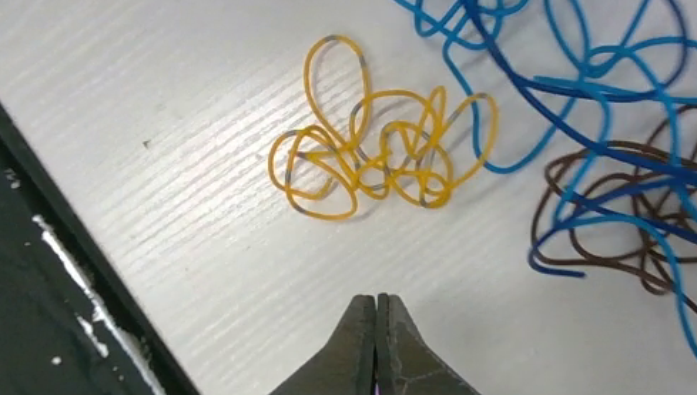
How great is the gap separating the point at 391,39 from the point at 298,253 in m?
0.073

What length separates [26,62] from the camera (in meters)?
0.211

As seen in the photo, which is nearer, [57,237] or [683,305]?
[683,305]

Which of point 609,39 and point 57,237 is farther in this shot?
point 57,237

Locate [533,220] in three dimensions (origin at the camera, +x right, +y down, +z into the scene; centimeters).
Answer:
(5.8, 0.7, 18.8)

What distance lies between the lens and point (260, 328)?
0.199 metres

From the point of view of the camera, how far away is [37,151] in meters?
0.210

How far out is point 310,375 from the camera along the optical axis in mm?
93

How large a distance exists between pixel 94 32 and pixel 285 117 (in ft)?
0.226

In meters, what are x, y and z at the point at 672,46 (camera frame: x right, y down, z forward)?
(0.098, -0.046, 0.184)

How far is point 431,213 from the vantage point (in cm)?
19.3

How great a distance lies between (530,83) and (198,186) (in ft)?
0.360

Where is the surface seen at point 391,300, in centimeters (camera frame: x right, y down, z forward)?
(1.0, 2.3, 13.7)

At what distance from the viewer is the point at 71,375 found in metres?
0.206

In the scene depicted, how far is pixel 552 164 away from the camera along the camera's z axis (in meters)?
0.188

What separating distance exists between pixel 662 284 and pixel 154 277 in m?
0.161

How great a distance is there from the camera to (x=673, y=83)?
0.184 metres

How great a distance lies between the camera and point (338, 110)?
7.76 inches

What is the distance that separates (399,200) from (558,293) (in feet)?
0.188

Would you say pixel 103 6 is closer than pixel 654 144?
No

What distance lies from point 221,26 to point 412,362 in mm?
143
